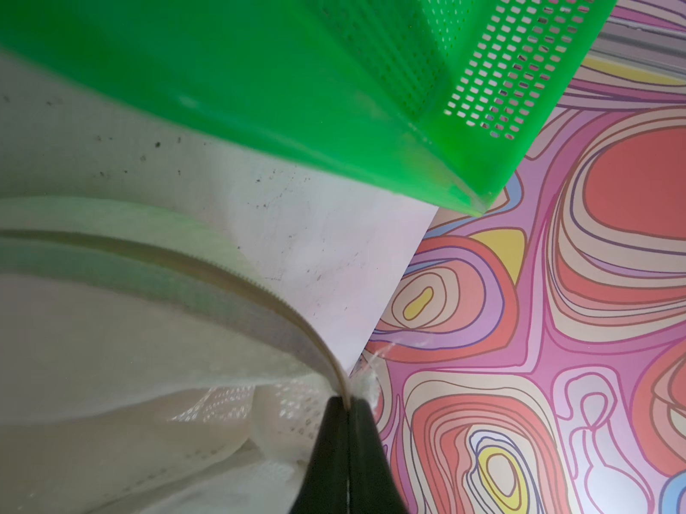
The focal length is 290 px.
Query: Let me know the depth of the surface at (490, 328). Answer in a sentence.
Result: The depth of the surface at (490, 328) is 569 mm.
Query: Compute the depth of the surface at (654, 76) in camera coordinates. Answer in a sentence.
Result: The range from the camera to the surface at (654, 76) is 416 mm.
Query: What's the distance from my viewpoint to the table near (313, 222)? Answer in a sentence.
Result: The depth at the table near (313, 222) is 233 mm.
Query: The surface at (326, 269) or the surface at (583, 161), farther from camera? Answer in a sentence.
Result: Between the surface at (583, 161) and the surface at (326, 269), the one that lies farther from the camera is the surface at (583, 161).
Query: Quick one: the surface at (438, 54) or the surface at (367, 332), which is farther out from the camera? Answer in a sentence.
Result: Of the surface at (367, 332) and the surface at (438, 54), the more distant from the viewpoint is the surface at (367, 332).
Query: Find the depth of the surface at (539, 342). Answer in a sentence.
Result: Looking through the camera, the surface at (539, 342) is about 525 mm away.
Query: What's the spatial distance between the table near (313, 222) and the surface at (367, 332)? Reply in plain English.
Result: Straight-line distance, the table near (313, 222) to the surface at (367, 332): 404 mm.
